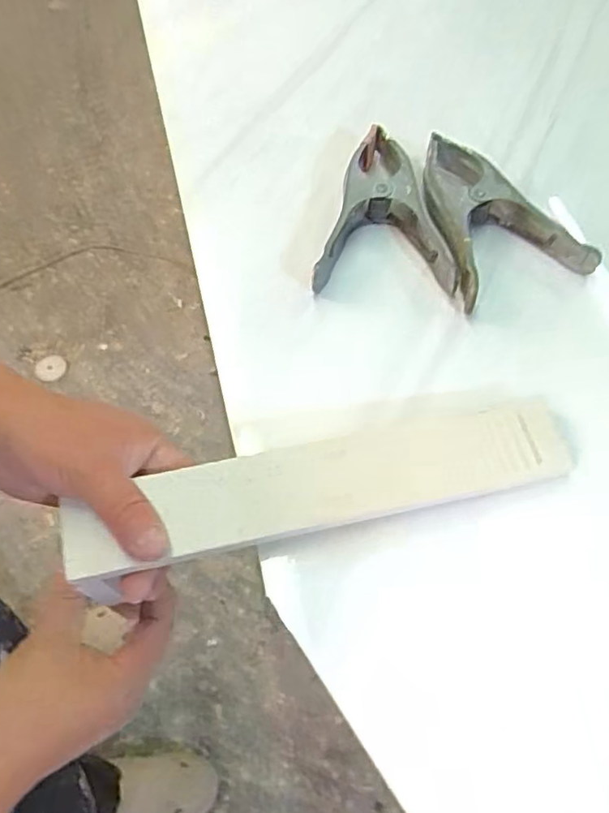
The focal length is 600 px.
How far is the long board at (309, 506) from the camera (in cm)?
35.4
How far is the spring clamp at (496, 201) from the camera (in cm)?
45.8
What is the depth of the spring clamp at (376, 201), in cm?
46.9
